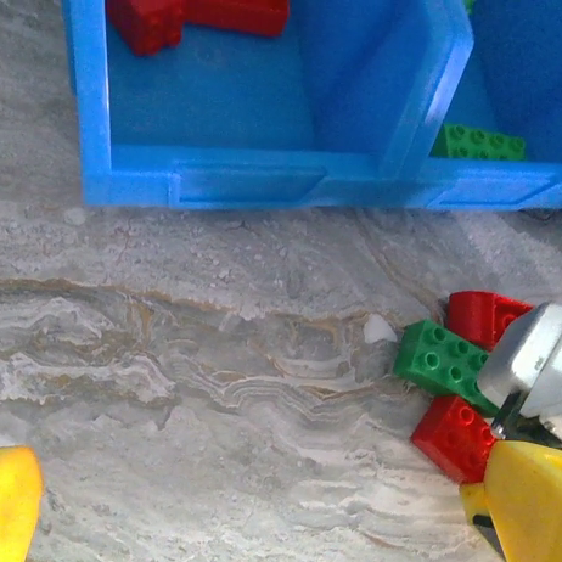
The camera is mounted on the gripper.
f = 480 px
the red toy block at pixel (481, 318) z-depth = 279 mm
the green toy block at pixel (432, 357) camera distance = 261 mm
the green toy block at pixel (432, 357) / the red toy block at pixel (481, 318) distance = 44 mm
